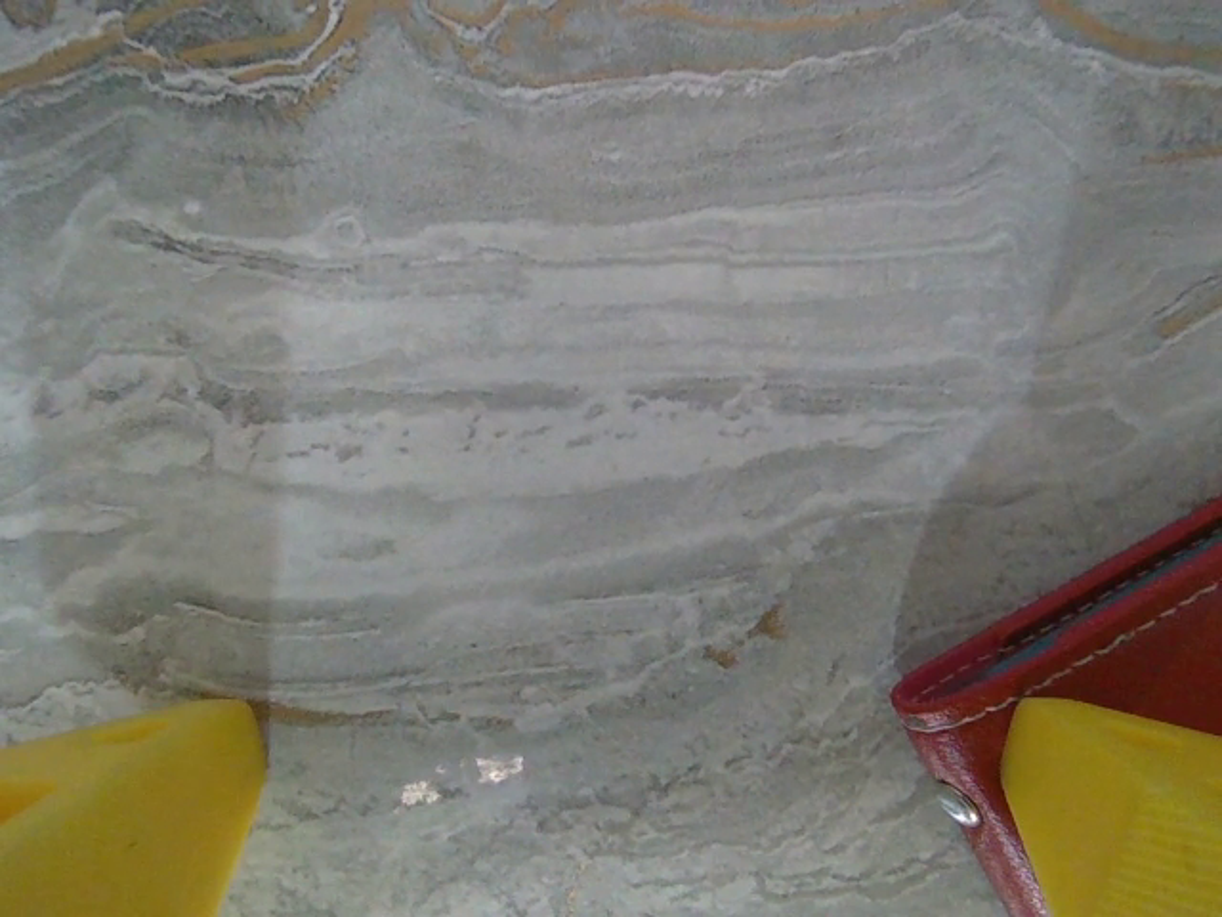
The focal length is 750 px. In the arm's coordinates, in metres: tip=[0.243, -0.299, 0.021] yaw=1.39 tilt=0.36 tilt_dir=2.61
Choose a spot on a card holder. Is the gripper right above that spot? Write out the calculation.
Card holder: pixel (1127, 639)
Spot straight below the gripper: (624, 718)
Error right in the picture ≈ 0.062 m
Error up in the picture ≈ 0.012 m
Picture right, in the arm's axes = (cos(yaw), sin(yaw)) = (cos(1.39), sin(1.39)) = (0.180, 0.984)
Picture up, in the arm's axes = (-sin(yaw), cos(yaw)) = (-0.984, 0.180)
Move = error right * picture right + error up * picture up = 0.062 * (0.180, 0.984) + 0.012 * (-0.984, 0.180) = (-0.001, 0.063) m
Goal = tip + move = (0.243, -0.299) + (-0.001, 0.063) = (0.242, -0.236) m
Length of the move = sqrt((-0.001)^2 + 0.063^2) = 0.063 m
Lined up (within 0.02 m)? 0.063 >= 0.02, so no
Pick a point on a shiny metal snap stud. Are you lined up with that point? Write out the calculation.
Shiny metal snap stud: pixel (951, 801)
Spot straight below the gripper: (624, 718)
Error right in the picture ≈ 0.043 m
Error up in the picture ≈ -0.011 m
Picture right, in the arm's axes = (cos(yaw), sin(yaw)) = (cos(1.39), sin(1.39)) = (0.180, 0.984)
Picture up, in the arm's axes = (-sin(yaw), cos(yaw)) = (-0.984, 0.180)
Move = error right * picture right + error up * picture up = 0.043 * (0.180, 0.984) + (-0.011) * (-0.984, 0.180) = (0.019, 0.040) m
Goal = tip + move = (0.243, -0.299) + (0.019, 0.040) = (0.262, -0.259) m
Length of the move = sqrt(0.019^2 + 0.040^2) = 0.044 m
Lined up (within 0.02 m)? 0.044 >= 0.02, so no
